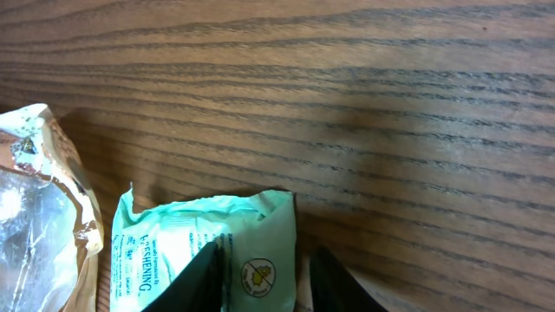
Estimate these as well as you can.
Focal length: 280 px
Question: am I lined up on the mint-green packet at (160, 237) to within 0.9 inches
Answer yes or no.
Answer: No.

